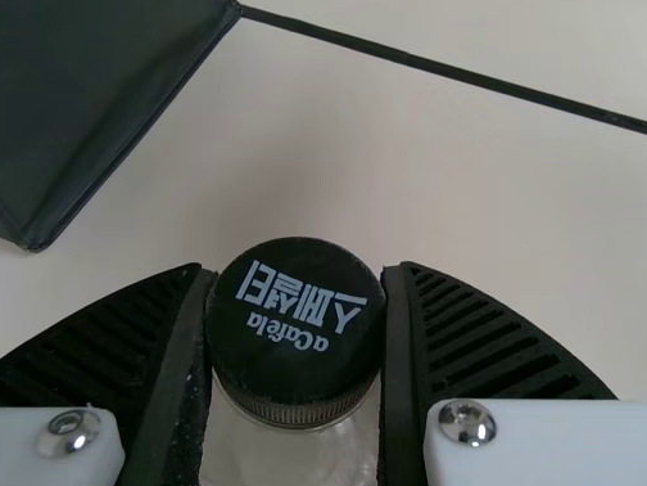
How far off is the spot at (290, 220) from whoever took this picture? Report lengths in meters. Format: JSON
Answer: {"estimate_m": 0.347}
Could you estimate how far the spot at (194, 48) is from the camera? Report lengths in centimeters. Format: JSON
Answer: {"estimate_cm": 41.8}
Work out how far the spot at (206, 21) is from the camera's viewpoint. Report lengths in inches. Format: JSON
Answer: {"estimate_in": 16.6}
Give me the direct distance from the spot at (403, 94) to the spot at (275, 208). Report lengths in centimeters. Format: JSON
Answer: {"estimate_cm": 15.6}
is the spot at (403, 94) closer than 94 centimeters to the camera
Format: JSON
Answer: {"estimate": true}
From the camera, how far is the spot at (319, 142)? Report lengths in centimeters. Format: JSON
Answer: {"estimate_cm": 38.5}
